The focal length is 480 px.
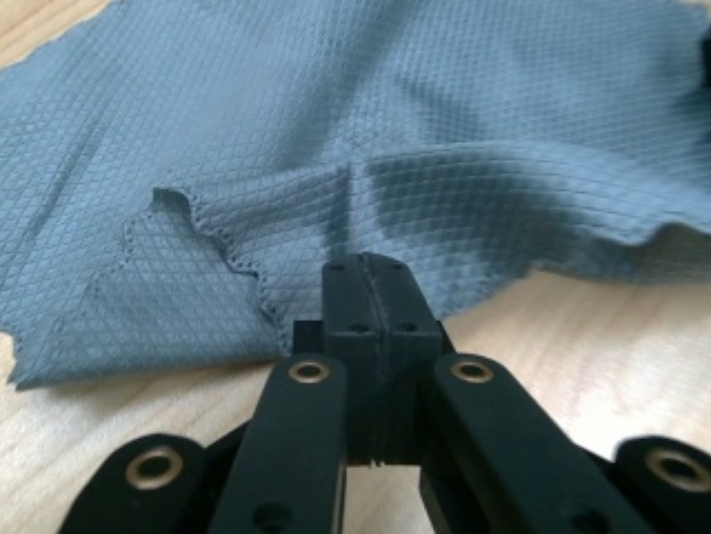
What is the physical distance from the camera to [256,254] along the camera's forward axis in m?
0.121

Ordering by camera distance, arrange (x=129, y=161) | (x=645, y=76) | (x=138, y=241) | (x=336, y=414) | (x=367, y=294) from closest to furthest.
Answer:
(x=336, y=414) → (x=367, y=294) → (x=138, y=241) → (x=129, y=161) → (x=645, y=76)

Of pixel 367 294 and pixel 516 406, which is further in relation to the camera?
pixel 367 294

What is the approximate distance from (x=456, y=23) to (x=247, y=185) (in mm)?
100

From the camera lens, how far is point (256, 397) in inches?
4.49

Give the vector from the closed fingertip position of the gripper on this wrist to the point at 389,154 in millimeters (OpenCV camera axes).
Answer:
(10, -38, 20)

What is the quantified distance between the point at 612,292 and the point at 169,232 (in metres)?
0.118

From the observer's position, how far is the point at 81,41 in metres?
0.152

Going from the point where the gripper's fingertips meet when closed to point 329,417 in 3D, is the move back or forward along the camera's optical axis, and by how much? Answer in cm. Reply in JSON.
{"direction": "back", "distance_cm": 5.2}

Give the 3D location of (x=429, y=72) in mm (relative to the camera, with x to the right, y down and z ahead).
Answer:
(24, -63, 159)

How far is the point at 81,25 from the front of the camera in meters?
0.155

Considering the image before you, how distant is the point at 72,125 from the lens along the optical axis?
0.455ft

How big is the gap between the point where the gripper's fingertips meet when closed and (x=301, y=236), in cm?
2.5

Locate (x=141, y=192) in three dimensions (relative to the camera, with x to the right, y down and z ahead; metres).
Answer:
(-0.061, -0.021, 0.132)

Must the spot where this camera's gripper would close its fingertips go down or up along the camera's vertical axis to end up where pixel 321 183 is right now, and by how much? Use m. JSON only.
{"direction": "up", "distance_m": 0.030}

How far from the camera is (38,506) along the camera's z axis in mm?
100

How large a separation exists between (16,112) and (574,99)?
17.5cm

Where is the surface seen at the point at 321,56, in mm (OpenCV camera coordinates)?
(-11, -65, 150)

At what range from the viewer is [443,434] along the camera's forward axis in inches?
2.73

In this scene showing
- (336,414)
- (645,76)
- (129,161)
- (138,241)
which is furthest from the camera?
(645,76)

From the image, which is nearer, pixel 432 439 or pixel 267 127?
pixel 432 439

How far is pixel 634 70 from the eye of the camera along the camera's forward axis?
0.167 meters

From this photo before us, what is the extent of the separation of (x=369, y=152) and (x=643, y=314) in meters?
0.085

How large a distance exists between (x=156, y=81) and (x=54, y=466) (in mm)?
114

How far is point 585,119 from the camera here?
0.519ft

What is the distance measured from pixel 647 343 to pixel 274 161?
0.110 meters

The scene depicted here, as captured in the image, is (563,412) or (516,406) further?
(563,412)
